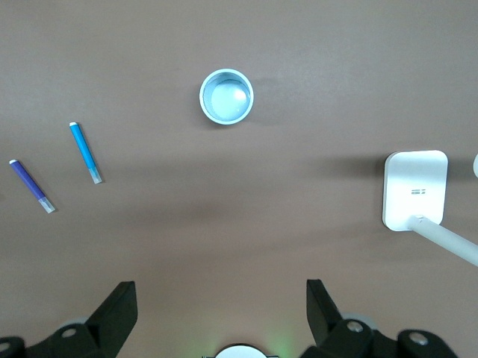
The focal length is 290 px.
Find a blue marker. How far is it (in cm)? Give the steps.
Position in the image: (16, 164)
Endpoints: (11, 159), (52, 211)
Size in the image = sqrt((52 - 11)^2 + (211 - 159)^2) = 66 px
True size: about 13.2 cm
Distance from the camera = focal length * true size / size in the image = 290 * 13.2 / 66 = 58.0 cm
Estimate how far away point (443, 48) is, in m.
0.539
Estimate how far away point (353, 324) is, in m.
0.104
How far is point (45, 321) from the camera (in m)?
0.700
